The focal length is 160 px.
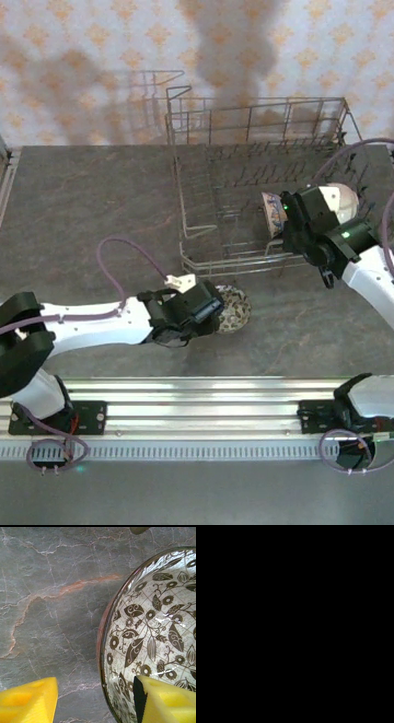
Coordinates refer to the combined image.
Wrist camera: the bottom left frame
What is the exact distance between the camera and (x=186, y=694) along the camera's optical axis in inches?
2.75

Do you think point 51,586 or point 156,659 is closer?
point 51,586

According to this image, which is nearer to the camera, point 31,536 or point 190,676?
point 31,536

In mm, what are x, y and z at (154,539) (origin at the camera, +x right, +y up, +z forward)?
(52, 78, 148)

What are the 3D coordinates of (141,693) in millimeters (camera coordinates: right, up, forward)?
(22, -34, 79)

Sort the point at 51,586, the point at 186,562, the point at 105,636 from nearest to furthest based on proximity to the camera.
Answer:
1. the point at 105,636
2. the point at 186,562
3. the point at 51,586

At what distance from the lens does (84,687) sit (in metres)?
0.134

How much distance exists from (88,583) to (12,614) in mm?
61

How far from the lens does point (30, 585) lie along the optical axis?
0.113 m

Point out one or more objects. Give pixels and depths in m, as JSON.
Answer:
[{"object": "table", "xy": [38, 608], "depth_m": 0.117}, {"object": "leaf-patterned bowl", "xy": [168, 629], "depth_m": 0.143}]

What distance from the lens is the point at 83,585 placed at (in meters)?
0.127

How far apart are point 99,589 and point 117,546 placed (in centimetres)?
4.0

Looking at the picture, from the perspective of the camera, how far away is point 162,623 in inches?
5.60

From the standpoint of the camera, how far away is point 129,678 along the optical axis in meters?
0.130

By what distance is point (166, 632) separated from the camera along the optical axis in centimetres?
14.4

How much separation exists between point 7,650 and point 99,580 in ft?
0.287

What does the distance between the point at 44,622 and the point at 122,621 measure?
0.060 m

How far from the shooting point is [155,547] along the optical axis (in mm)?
149
